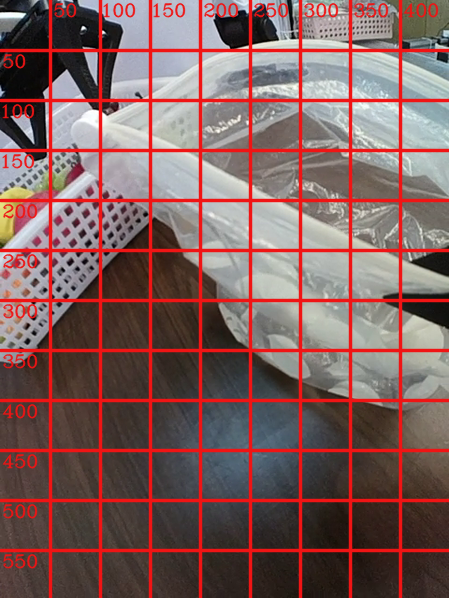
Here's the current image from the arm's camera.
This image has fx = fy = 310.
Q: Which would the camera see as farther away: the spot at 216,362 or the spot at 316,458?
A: spot at 216,362
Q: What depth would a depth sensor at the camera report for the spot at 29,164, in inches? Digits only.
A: 13.2
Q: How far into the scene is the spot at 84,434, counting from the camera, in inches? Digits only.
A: 7.5
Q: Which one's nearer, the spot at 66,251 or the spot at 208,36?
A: spot at 66,251
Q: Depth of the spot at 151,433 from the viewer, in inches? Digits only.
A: 7.3
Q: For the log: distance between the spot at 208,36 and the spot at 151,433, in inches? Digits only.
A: 30.9
